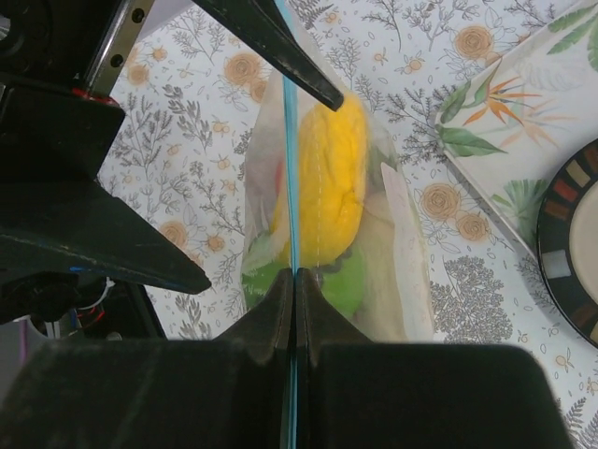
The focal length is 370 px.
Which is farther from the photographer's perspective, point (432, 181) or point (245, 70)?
point (245, 70)

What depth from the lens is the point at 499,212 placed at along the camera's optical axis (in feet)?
1.183

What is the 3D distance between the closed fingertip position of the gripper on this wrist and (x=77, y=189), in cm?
10.2

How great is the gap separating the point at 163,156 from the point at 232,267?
16.4 cm

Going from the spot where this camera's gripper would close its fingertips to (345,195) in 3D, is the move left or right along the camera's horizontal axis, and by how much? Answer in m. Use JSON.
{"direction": "right", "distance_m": 0.026}

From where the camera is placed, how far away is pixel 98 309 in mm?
426

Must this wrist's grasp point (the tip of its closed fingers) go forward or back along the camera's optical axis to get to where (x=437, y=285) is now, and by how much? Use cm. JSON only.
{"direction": "forward", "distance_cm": 22.1}

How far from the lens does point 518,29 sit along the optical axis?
0.392 metres

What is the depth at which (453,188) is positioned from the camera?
38.1 centimetres

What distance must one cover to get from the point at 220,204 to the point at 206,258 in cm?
6.4

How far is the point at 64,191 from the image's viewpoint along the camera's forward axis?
5.96 inches

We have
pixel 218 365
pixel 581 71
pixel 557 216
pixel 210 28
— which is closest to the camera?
pixel 218 365

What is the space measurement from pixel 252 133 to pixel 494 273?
0.301 meters

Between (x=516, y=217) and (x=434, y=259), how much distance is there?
0.089m

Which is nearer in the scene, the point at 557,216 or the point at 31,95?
the point at 31,95

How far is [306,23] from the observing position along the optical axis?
438 mm

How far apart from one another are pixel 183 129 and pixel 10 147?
13.09 inches

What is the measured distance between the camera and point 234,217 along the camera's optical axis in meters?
0.420

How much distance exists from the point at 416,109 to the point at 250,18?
0.335 metres

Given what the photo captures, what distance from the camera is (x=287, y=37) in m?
0.110

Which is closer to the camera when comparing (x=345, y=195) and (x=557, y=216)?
(x=345, y=195)

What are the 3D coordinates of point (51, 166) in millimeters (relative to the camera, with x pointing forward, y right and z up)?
(148, -101, 25)

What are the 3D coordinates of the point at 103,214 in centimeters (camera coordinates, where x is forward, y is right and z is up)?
(15.3, -8.2, 0.6)

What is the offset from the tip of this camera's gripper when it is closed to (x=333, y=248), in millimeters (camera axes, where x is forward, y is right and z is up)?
(47, 19, 9)

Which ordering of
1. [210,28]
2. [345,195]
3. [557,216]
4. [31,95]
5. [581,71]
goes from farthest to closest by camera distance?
[210,28], [581,71], [557,216], [345,195], [31,95]

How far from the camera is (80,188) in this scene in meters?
0.159

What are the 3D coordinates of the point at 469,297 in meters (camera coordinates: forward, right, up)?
(0.363, 0.169, -0.069)
